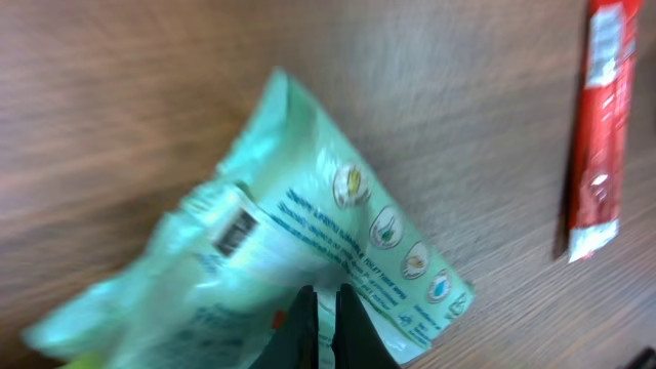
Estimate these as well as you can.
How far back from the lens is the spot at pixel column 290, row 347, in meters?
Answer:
That's 0.061 meters.
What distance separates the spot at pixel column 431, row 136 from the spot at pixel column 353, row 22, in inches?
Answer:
Roughly 2.1 inches in a straight line.
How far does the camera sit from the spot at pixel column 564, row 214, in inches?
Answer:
About 7.8 inches.
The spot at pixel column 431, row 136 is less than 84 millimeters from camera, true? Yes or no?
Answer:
no
